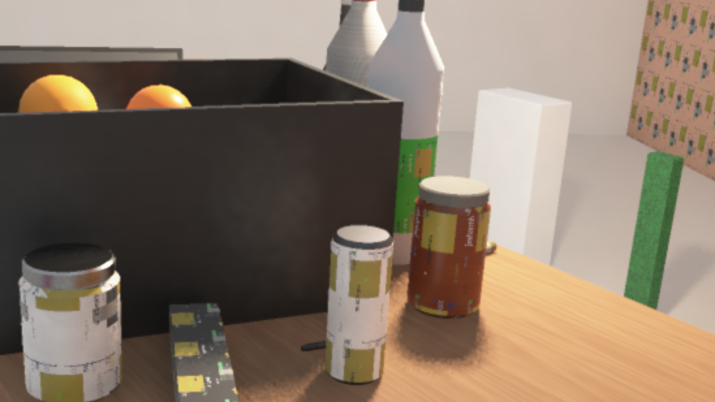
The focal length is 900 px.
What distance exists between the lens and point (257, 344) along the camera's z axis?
0.861m

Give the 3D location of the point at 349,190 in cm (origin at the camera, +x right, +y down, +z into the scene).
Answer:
(-0.8, -1.0, 91.4)

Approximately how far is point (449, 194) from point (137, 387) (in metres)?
0.357

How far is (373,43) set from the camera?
1.148 m

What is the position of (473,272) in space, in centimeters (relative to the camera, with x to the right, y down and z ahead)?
(11.9, 7.4, 93.6)

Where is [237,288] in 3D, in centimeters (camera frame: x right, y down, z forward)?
(-11.9, 8.6, 88.9)

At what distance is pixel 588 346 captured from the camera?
905 mm

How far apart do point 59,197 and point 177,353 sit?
0.576 ft

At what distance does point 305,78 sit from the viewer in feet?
3.639

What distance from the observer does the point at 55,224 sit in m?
0.791

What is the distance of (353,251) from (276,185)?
0.501 ft

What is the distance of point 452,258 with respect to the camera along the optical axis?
92.3 cm

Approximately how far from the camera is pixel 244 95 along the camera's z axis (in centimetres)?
114.4

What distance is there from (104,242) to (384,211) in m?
0.288

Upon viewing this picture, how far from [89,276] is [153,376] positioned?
0.131 m

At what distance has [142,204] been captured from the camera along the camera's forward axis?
82.2cm

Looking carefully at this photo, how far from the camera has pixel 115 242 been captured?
2.691 ft

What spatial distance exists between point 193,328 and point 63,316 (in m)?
0.136
